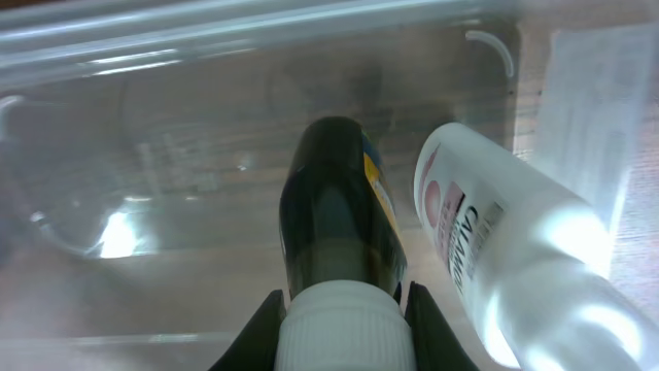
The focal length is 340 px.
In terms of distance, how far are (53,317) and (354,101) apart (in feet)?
0.890

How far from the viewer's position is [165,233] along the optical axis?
21.3 centimetres

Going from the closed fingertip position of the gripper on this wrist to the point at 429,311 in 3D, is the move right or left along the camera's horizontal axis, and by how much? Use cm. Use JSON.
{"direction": "right", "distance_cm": 2.2}

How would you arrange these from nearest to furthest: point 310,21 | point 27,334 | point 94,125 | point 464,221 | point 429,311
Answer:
1. point 429,311
2. point 464,221
3. point 310,21
4. point 94,125
5. point 27,334

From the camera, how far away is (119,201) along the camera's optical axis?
0.206 m

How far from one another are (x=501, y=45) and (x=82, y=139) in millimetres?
232

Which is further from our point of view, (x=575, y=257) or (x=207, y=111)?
(x=207, y=111)

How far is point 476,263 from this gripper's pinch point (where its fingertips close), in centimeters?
5.0

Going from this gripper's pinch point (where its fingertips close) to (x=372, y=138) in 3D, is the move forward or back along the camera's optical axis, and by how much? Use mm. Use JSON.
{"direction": "forward", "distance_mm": 87}

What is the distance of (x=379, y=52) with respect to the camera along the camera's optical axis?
16.6 centimetres

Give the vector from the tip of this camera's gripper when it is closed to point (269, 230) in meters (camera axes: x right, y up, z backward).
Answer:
(-0.035, 0.006, -0.113)

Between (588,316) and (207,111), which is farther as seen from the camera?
(207,111)

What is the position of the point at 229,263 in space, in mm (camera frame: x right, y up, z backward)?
(-64, -52, -219)

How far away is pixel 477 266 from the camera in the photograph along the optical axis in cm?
10.5

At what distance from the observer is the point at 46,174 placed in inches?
7.93

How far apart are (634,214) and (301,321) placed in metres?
0.220

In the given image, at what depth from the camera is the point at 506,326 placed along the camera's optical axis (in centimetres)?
9.2

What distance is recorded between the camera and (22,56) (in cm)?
17.6

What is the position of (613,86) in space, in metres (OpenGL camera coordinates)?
(0.109, 0.037, -0.126)

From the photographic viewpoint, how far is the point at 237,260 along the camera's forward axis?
0.713 ft

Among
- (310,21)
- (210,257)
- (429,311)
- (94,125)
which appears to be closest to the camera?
(429,311)

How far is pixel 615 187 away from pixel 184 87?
9.57 inches

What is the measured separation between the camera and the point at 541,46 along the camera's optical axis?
16.1 cm

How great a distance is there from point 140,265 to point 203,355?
0.285 feet

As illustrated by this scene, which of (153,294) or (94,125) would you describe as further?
(153,294)

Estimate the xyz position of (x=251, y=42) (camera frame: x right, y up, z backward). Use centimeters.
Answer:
(-3.7, 7.1, -16.7)

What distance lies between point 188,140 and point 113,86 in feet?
0.156
